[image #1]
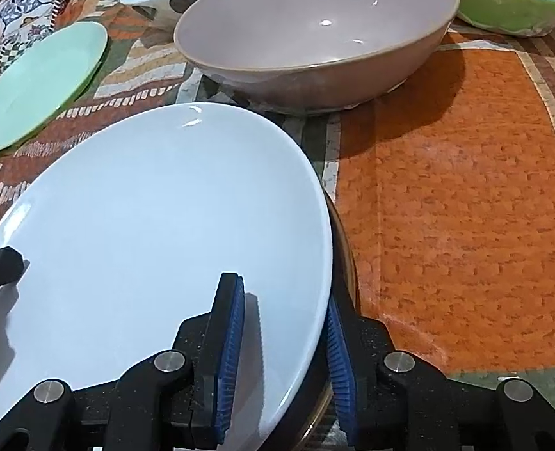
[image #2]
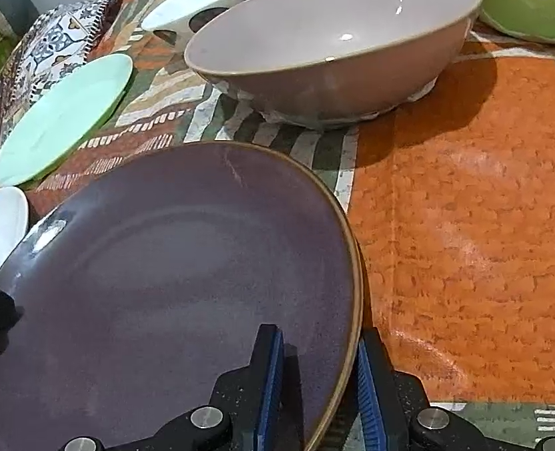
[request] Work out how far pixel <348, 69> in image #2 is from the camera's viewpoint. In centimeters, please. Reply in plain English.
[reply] Looking through the camera, pixel <348, 69> in image #2 is about 14 cm away.
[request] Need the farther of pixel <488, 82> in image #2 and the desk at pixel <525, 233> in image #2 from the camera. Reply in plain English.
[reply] From the camera's viewpoint, the farther of pixel <488, 82> in image #2 and the desk at pixel <525, 233> in image #2 is pixel <488, 82> in image #2.
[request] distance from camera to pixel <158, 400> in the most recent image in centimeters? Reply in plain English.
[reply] Measured from the camera, pixel <158, 400> in the most recent image is 13 cm away.
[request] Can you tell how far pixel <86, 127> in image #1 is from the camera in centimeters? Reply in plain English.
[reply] Along the camera's viewing axis, pixel <86, 127> in image #1 is 25 cm out.
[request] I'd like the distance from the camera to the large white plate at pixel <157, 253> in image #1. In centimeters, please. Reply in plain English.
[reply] In camera coordinates, the large white plate at pixel <157, 253> in image #1 has a depth of 16 cm.
